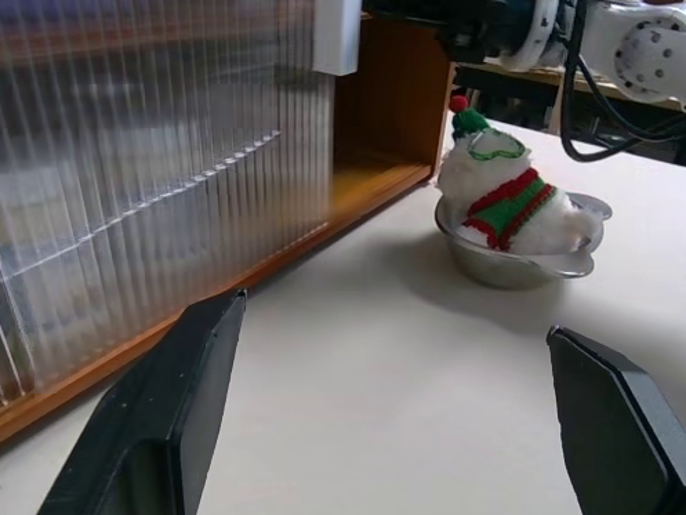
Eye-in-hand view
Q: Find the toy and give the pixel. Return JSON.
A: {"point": [503, 199]}
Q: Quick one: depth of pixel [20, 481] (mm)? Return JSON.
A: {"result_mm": 231}
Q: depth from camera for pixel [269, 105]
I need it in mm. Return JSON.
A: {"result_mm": 305}
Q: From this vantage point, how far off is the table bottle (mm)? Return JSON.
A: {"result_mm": null}
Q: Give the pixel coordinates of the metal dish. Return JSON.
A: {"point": [533, 264]}
